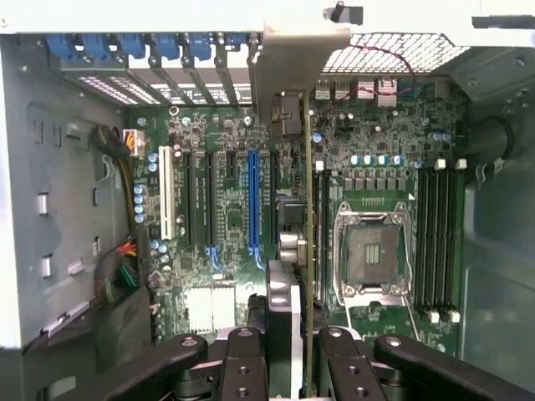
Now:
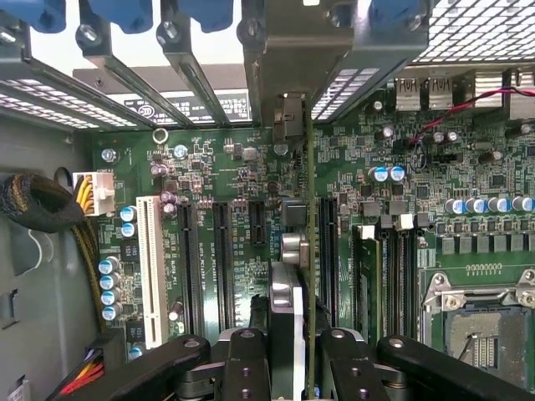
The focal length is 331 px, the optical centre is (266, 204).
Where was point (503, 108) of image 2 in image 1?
[374, 99]
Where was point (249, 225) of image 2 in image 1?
[226, 167]
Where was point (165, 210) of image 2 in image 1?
[176, 155]
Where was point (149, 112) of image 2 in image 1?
[168, 95]
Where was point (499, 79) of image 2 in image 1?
[372, 83]
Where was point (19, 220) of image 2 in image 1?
[102, 148]
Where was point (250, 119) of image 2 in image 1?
[228, 102]
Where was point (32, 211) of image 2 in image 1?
[108, 144]
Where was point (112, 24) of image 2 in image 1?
[162, 56]
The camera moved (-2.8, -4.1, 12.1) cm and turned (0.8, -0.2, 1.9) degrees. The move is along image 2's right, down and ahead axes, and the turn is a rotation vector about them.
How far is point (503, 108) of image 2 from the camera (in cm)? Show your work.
Match in image 1: (374, 99)
Lens distortion: small
Corrected for the turn = (374, 99) rotated by (-0.8, 0.2, -1.9) degrees = (371, 100)
Disparity in x = 371 - 503 = -132 px
Pixels from centre = 371 - 266 = 105 px
Depth = (focal length · move right - pixels from centre · move ahead) / disparity = (331 · (-2.8) - 105 · 12.1) / (-132) = (-926.8 - 1270.5) / (-132) = -2197.3 / (-132) = 16.6 cm
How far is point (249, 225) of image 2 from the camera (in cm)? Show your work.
Match in image 1: (226, 167)
Lens distortion: small
Corrected for the turn = (226, 167) rotated by (-0.8, 0.2, -1.9) degrees = (226, 173)
Disparity in y = 173 - 225 = -52 px
Pixels from centre = 173 - 204 = -31 px
Depth = (focal length · move down - pixels from centre · move ahead) / disparity = (331 · (-4.1) - (-31) · 12.1) / (-52) = (-1357.1 - (-375.1)) / (-52) = -982 / (-52) = 18.9 cm
